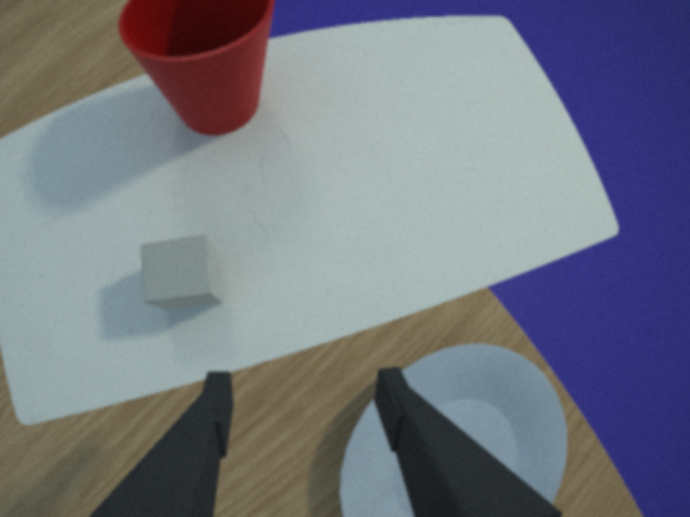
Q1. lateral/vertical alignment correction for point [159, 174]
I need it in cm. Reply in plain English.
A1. Adjust 9.8 cm to the left and 7.5 cm up.

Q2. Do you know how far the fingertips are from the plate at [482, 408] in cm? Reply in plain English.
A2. 16.5 cm.

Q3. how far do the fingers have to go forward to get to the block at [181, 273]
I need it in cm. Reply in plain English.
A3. Roughly 7.6 cm.

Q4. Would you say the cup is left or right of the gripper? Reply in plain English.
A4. Left, no doubt.

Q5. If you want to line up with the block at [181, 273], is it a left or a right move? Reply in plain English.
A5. Left, judging by the image.

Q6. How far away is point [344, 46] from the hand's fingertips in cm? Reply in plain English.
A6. The gap is 28.6 cm.

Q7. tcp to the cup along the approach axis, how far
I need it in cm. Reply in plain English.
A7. 15.6 cm ahead.

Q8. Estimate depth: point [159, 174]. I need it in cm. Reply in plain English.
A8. 27.4 cm.

